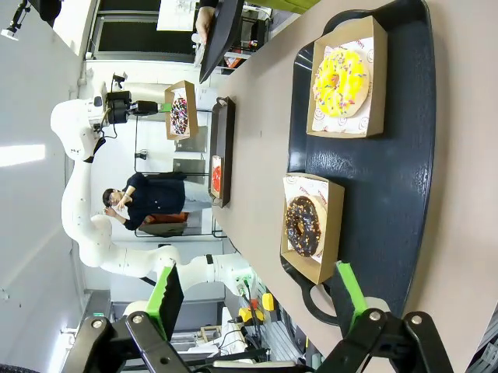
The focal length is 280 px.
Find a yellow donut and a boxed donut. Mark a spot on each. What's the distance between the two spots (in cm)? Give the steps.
Yellow donut: pixel (341, 85), depth ≈ 31.0 cm
Boxed donut: pixel (313, 200), depth ≈ 39.1 cm
Gap in the image plane ≈ 14.1 cm
Depth gap = 39.1 − 31.0 = 8.1 cm
Distance = √(gap in the image plane² + depth gap²) = √(14.1² + 8.1²) = 16.3 cm
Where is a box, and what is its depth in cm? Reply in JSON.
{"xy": [355, 30], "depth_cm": 29.8}
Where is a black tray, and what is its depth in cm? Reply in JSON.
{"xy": [383, 170], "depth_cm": 29.8}
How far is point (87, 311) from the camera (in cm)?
353.7
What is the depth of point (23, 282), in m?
1.96
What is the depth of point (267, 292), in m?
0.94
